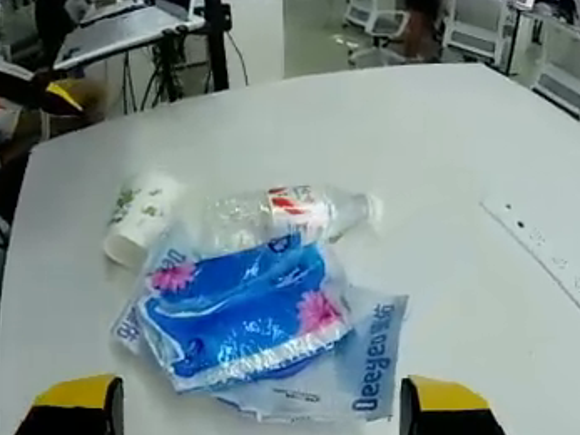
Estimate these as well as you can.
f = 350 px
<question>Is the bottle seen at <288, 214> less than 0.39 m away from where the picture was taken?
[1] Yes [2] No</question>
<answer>1</answer>
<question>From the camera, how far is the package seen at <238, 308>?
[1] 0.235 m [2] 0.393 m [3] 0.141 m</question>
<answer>1</answer>
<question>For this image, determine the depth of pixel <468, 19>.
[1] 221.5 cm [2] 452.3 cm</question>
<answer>1</answer>
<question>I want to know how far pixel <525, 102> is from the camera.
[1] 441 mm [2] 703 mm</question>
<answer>2</answer>
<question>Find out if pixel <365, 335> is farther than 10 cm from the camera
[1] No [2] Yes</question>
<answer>2</answer>
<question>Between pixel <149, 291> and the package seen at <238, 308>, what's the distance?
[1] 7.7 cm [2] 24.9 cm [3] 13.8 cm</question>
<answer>1</answer>
